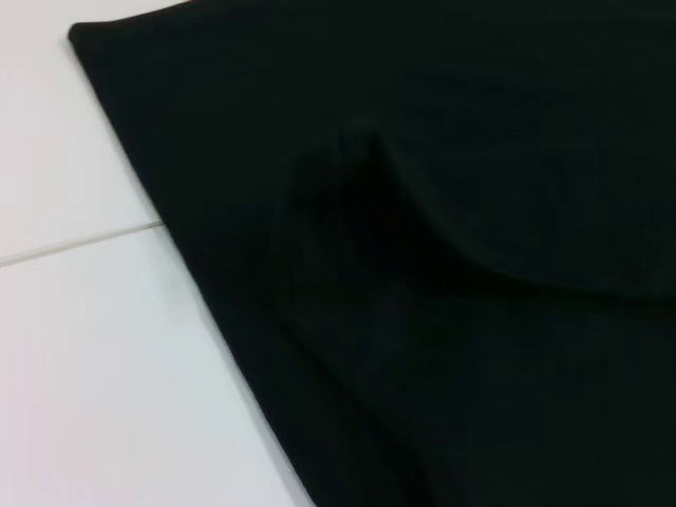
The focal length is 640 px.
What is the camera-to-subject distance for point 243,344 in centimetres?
25.9

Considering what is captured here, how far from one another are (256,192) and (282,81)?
0.10m

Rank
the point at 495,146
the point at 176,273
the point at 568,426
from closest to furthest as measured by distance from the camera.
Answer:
the point at 568,426 → the point at 176,273 → the point at 495,146

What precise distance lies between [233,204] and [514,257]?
134 millimetres

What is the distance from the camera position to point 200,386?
0.808ft

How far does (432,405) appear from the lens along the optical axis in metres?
0.24

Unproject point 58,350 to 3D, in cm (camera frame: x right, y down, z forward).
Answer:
(-10.7, 3.7, 25.5)

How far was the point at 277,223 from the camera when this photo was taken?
11.60 inches

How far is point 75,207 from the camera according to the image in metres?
0.31

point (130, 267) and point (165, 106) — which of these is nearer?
point (130, 267)

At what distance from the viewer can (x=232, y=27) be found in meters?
0.42

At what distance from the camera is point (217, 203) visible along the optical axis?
31.2 cm

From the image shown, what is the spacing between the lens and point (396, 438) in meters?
0.23

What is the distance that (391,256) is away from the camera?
288 millimetres

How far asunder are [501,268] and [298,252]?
0.09 metres

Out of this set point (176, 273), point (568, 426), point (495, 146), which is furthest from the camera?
point (495, 146)

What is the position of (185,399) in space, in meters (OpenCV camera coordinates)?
(-0.054, 0.054, 0.242)

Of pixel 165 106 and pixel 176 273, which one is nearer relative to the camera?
pixel 176 273

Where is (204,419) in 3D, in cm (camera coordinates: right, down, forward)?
(-4.6, 6.0, 23.7)

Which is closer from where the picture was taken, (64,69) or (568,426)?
(568,426)

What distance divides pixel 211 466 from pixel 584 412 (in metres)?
0.14

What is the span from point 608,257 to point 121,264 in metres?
0.22

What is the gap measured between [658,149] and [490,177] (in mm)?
99
